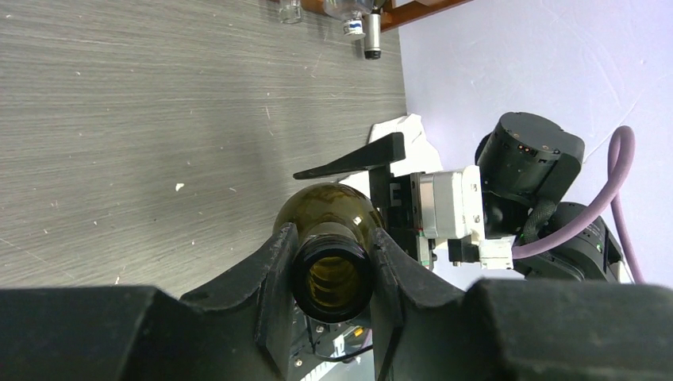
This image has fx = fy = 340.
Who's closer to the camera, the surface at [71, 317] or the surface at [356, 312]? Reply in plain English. Checking the surface at [71, 317] against the surface at [356, 312], the one with less depth is the surface at [71, 317].
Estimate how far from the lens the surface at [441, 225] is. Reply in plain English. The distance between the camera and the surface at [441, 225] comes out to 231 millimeters.
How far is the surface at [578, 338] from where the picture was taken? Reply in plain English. The depth of the surface at [578, 338] is 31 millimeters.
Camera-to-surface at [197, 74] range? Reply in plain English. Relative to the camera, the surface at [197, 74] sits at a depth of 378 millimeters.
